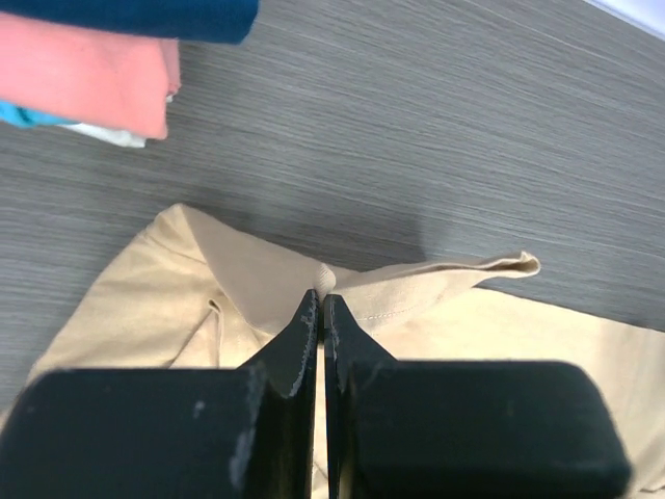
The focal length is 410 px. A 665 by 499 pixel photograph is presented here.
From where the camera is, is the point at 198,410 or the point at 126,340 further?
the point at 126,340

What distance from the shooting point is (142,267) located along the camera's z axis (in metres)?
0.248

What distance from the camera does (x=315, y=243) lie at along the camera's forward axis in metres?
0.288

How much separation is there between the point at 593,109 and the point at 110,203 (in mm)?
398

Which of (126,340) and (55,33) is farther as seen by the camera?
(126,340)

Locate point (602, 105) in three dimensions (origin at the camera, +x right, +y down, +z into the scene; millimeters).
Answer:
(242, -132, 364)

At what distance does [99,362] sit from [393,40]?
295 millimetres

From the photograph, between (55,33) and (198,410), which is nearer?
(198,410)

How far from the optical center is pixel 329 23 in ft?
0.927

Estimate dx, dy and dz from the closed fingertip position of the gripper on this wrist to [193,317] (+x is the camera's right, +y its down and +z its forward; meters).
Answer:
(-0.087, 0.024, 0.115)

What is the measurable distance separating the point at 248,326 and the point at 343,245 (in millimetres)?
87

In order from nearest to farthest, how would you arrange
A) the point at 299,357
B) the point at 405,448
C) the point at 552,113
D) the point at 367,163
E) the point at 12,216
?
the point at 405,448, the point at 299,357, the point at 12,216, the point at 367,163, the point at 552,113

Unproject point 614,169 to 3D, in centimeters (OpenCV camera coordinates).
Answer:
(26.0, -7.6, 37.3)

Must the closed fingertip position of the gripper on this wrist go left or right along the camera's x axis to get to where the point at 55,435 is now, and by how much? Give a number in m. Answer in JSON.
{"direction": "left", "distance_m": 0.018}

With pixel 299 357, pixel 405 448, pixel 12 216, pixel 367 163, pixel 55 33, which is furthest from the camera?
pixel 367 163

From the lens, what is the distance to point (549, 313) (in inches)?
14.08

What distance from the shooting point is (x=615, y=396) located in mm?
390

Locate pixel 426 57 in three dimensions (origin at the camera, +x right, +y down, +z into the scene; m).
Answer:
(0.070, -0.147, 0.307)

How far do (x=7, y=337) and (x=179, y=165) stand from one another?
0.140 meters

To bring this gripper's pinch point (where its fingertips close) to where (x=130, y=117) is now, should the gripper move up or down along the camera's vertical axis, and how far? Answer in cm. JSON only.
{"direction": "up", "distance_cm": 7.1}

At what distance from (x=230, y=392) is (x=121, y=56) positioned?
0.509ft

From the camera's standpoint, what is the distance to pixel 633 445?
40.1 cm

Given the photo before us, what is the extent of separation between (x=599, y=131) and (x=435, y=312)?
227mm

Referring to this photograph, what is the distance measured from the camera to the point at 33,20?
13.0 cm

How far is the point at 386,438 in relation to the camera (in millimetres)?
31

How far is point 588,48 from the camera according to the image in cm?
35.5

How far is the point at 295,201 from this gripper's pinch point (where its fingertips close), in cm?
14.5
